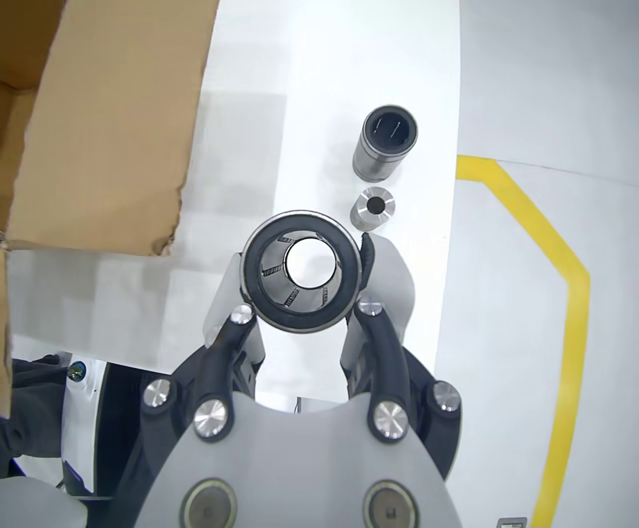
Work out how far the spot at pixel (207, 141) is from the spot at pixel (236, 302). Measure in m. No need to be exact.
0.29 m
Q: distance between the spot at pixel (433, 105) and the spot at pixel (450, 176) in m? No need to be exact.
0.09 m
Of the spot at pixel (207, 141) and the spot at pixel (236, 302), which is a longer way from the camera?
The spot at pixel (207, 141)
